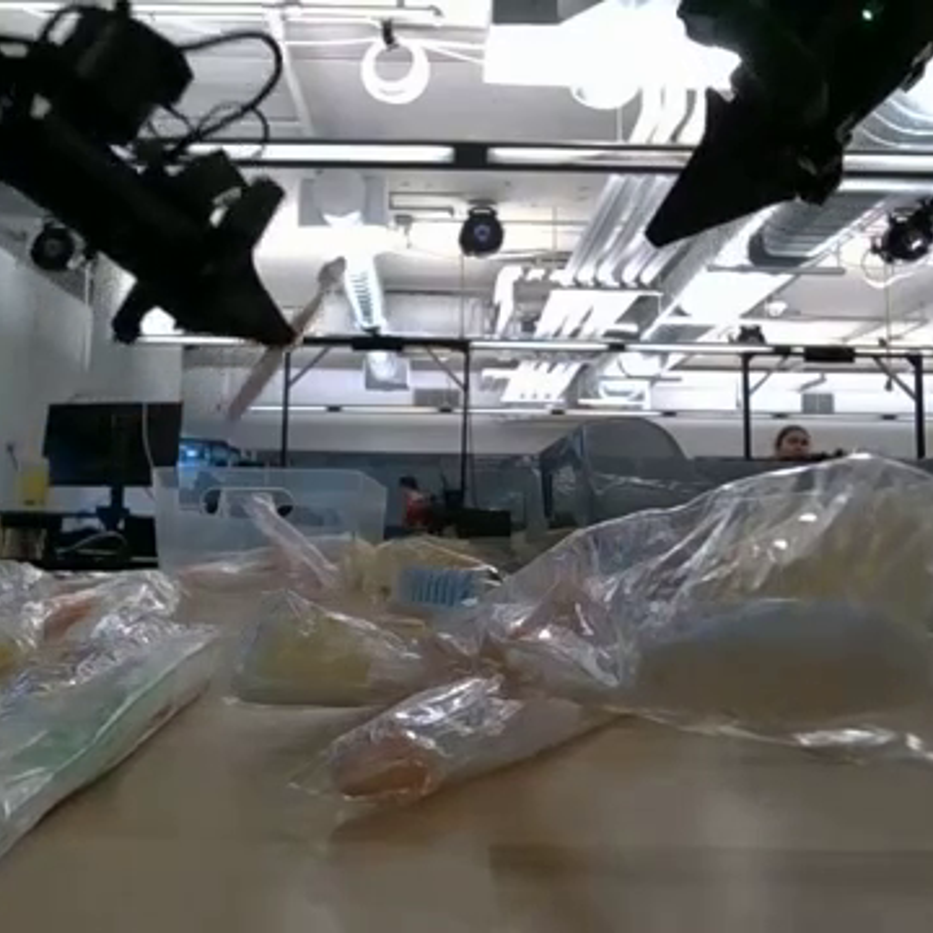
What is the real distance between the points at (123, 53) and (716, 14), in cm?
35.7
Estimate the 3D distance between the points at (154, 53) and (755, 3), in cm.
36.6
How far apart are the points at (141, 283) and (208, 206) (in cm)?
6.8
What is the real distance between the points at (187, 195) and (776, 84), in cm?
36.0
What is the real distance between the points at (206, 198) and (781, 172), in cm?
35.1
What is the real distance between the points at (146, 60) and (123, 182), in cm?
8.2
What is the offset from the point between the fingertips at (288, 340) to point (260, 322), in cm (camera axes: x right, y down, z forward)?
-1.5, -0.8, -2.9
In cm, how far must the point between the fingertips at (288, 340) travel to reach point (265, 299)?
3.7
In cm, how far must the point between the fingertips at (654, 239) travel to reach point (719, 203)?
4.1
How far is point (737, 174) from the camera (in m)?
0.43
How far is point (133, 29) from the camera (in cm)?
52.8
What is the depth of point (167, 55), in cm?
54.0
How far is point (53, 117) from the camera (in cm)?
49.8
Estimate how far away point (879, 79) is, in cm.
39.5
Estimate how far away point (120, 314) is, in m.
0.60
